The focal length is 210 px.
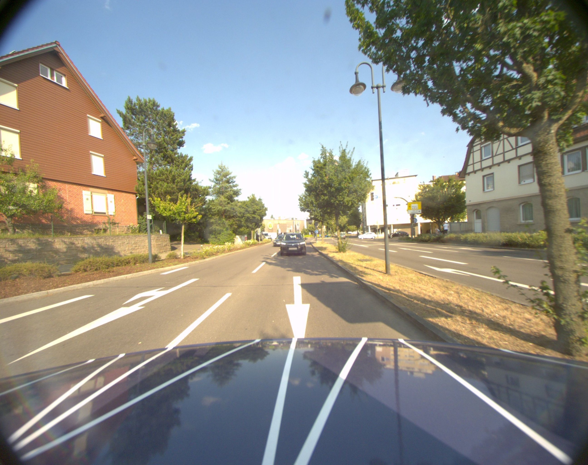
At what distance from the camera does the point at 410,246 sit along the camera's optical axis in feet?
71.2

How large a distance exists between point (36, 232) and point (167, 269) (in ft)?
34.4

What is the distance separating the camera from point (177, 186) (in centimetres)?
1905

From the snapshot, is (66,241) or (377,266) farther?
(66,241)

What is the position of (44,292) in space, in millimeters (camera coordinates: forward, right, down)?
(5987, -7282, 1678)

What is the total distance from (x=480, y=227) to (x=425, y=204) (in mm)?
9502

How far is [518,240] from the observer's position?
534 inches

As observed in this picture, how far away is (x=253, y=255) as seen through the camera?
1628 cm

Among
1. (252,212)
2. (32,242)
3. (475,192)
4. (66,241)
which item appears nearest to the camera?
(32,242)

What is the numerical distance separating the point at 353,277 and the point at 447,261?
22.6 feet

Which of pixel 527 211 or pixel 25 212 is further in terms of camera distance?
pixel 527 211

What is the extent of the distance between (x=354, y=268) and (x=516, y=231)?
57.4 ft

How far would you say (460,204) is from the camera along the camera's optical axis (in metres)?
27.1

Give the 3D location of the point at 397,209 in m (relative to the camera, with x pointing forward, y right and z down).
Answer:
(51.14, 25.39, -6.19)

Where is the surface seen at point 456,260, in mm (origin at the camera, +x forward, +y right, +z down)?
(11147, 8715, 1378)

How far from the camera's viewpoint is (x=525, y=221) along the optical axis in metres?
16.4

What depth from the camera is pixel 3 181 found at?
422 inches

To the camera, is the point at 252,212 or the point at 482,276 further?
the point at 252,212

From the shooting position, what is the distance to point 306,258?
1371 centimetres

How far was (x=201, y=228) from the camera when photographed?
35712mm

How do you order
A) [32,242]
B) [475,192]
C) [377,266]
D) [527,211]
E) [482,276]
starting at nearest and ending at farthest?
[482,276] → [377,266] → [32,242] → [527,211] → [475,192]

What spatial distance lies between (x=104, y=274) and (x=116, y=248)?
26.8 ft

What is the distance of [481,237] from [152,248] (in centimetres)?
2667
